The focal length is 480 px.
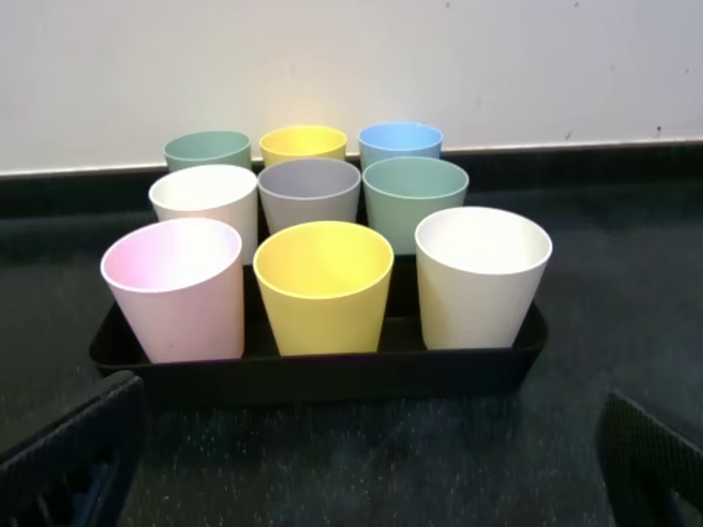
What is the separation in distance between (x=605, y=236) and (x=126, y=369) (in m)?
0.404

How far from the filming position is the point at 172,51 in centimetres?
41.0

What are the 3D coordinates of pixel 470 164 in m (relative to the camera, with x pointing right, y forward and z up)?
(0.121, 0.484, 0.101)

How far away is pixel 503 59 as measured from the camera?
0.447 meters

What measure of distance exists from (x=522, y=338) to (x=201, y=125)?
0.340m

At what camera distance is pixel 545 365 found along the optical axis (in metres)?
0.307

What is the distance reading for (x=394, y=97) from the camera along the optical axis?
45.1cm

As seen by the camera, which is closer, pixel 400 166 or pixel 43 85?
pixel 400 166

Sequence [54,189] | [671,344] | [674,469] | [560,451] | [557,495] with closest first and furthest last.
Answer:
[674,469], [557,495], [560,451], [671,344], [54,189]

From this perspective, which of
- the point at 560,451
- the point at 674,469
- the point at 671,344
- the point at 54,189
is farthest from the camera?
the point at 54,189

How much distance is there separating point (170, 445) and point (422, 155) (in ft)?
0.889

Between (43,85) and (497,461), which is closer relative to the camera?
(497,461)

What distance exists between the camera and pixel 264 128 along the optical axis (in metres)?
0.452

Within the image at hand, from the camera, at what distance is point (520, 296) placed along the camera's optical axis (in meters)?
0.253

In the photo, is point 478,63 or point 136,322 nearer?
point 136,322

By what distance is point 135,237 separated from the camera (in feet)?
0.919

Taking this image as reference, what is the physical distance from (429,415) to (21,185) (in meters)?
0.435

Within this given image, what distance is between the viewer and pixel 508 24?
0.432m

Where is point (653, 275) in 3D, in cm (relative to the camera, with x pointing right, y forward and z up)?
(24.5, 38.4, -1.0)

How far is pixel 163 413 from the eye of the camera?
0.278 meters

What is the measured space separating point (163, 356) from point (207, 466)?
0.215ft

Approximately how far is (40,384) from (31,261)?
0.164 meters

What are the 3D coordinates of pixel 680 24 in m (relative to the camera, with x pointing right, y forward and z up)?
(0.315, 0.455, 0.230)
